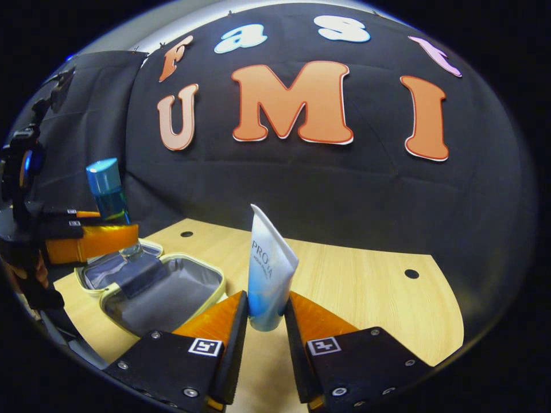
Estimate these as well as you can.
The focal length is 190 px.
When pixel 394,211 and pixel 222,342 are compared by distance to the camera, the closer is pixel 222,342.
